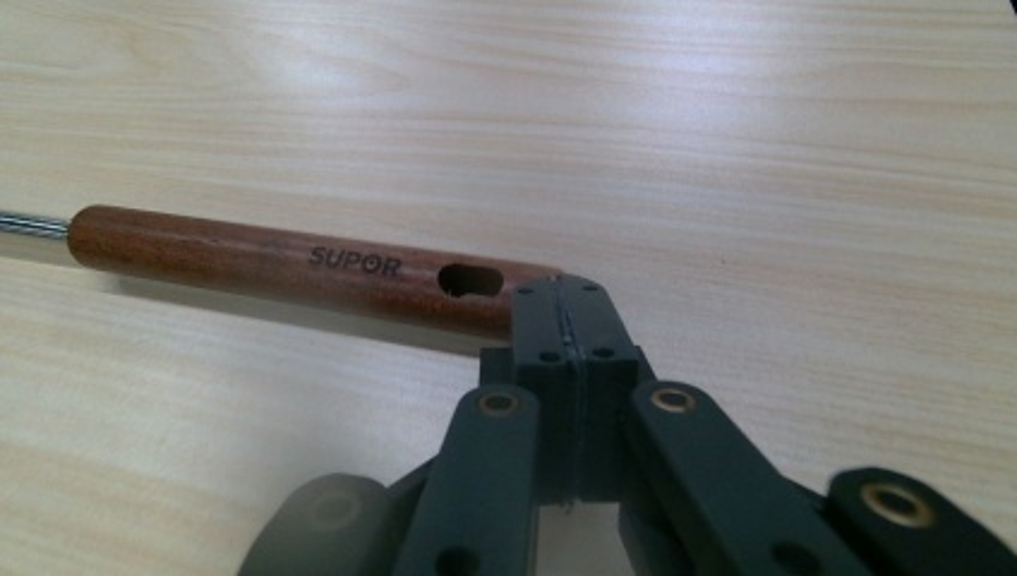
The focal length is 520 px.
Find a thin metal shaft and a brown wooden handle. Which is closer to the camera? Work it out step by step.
Thin metal shaft: at (27, 224), depth ~ 15.0 cm
Brown wooden handle: at (396, 282), depth ~ 11.5 cm
Compare the depths: 11.5 < 15.0
Answer: brown wooden handle
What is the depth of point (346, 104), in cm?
16.9
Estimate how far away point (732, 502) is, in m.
0.052
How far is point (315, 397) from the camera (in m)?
0.119
